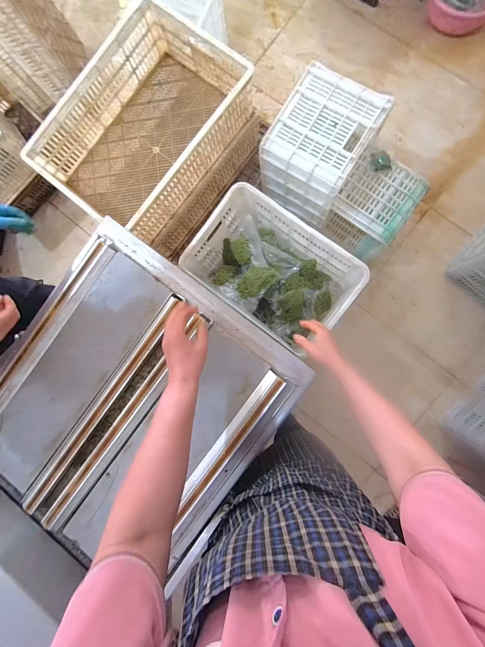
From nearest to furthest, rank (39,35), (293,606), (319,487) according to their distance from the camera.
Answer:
(293,606), (319,487), (39,35)

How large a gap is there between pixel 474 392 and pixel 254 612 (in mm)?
1431

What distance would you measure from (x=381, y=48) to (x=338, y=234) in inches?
37.69

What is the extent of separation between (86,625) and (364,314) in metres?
1.306

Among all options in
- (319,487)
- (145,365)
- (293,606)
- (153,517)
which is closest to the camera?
(293,606)

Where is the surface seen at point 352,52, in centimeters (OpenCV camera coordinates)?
(55.8, -137.2, 128.9)

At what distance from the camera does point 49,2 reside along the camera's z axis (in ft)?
4.059

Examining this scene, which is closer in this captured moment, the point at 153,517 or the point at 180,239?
the point at 153,517

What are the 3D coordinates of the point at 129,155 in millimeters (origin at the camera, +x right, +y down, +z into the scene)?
(-414, -621, 962)

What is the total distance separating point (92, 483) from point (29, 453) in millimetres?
184

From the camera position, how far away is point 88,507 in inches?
23.75

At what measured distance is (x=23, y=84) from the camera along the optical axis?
1.372m

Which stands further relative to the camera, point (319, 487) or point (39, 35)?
point (39, 35)

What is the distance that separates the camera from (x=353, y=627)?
18.2 centimetres

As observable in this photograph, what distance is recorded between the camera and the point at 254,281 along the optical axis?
0.864 metres

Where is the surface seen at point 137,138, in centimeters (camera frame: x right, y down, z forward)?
(-38.3, -67.9, 95.5)

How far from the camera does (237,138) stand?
2.989 feet

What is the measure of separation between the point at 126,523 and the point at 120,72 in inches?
49.03

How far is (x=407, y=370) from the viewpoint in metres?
1.239

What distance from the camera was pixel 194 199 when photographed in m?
0.951

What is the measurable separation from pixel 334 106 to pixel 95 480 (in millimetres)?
1266

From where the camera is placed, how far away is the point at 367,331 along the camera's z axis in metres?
1.260

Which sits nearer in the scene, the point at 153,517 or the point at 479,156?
the point at 153,517
